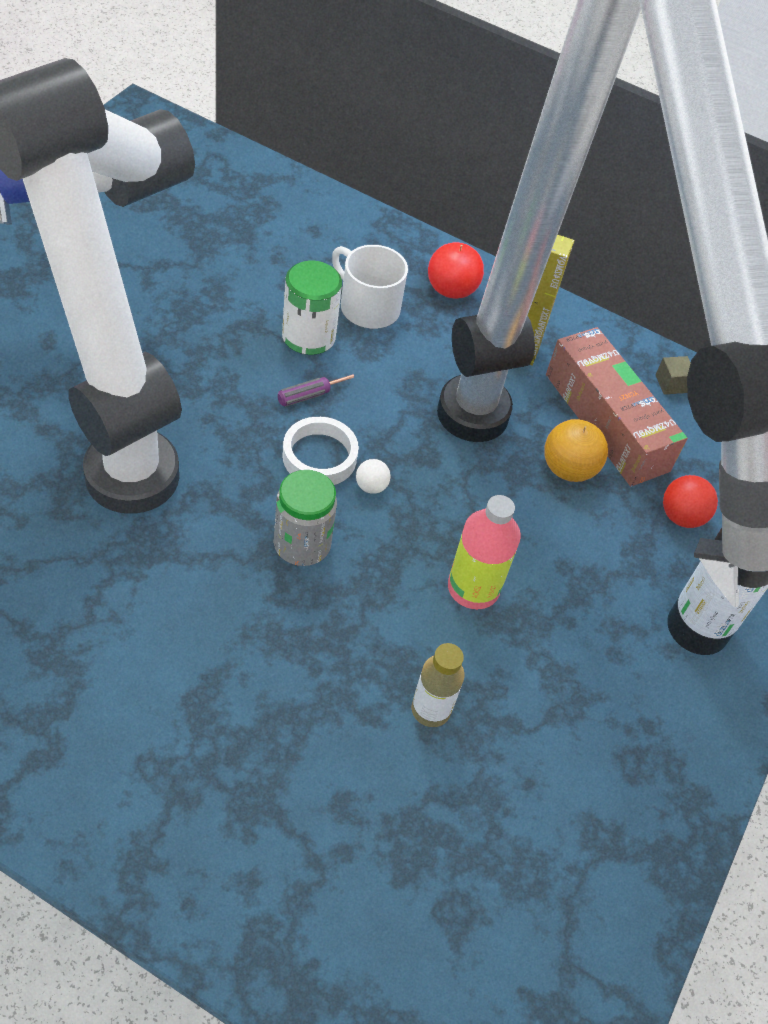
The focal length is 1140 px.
how far apart the ball at column 373, row 476 and the mug at column 374, row 272
I need it in m. Return JSON.
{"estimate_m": 0.38}
How far from the bottle at column 439, row 686 is the spot at pixel column 381, row 259 (m)? Return JSON.
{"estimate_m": 0.69}
In this picture, how far from the camera is the mug at column 374, row 272 (m)? Return JSON.
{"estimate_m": 1.63}
I'd like the distance from the camera to the bottle at column 439, row 686. I need it in m. Return JSON.
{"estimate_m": 1.19}
